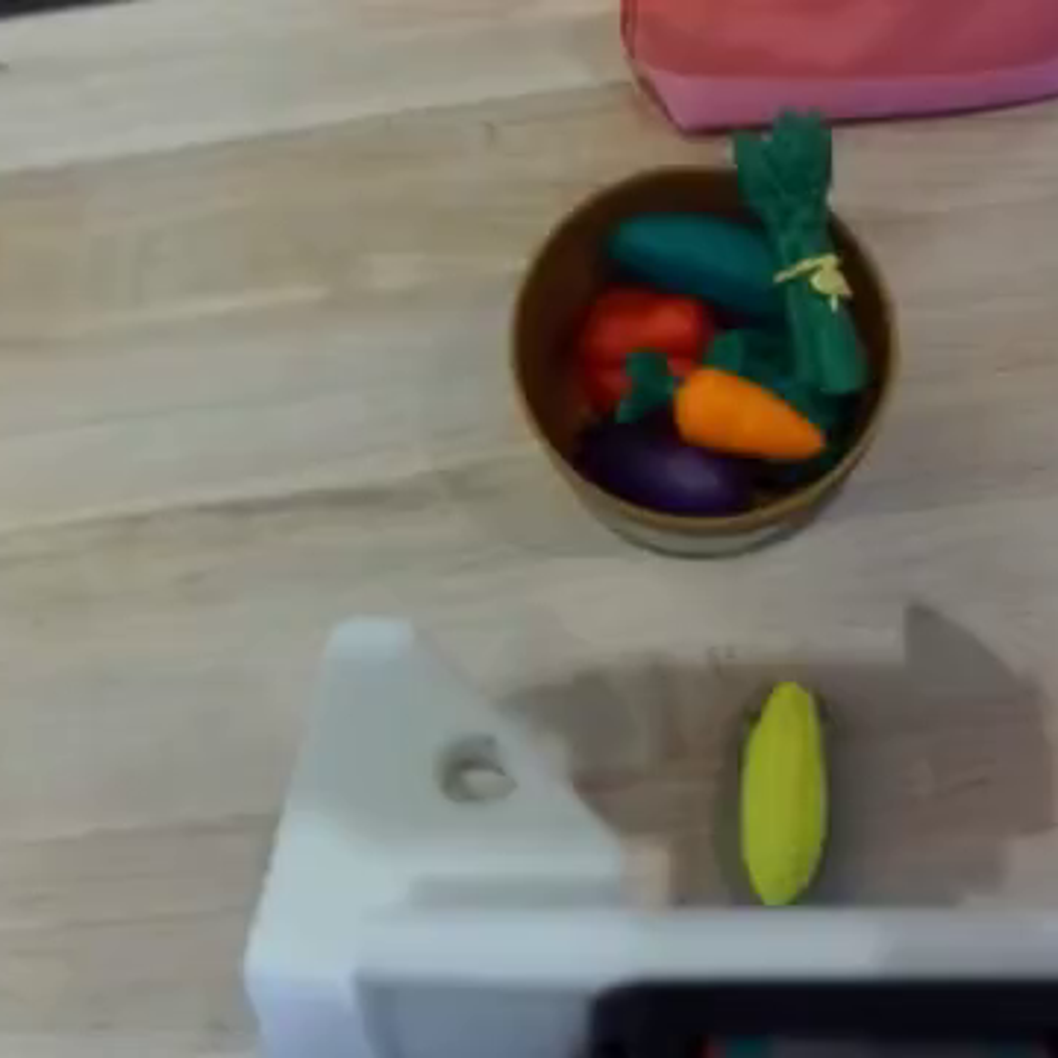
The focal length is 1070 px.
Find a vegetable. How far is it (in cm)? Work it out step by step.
Position in the image: (642, 465)
Edge pixels: (584, 443), (749, 494)
Span in the image = sqrt((749 - 584)**2 + (494 - 443)**2) = 173 px
Physical span ~ 7.1 cm
Distance from the camera = focal length * physical span / span in the image = 1070 * 7.1 / 173 = 43.9 cm
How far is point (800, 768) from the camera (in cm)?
42.3
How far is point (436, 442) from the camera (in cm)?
50.8
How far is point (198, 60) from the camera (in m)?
0.591
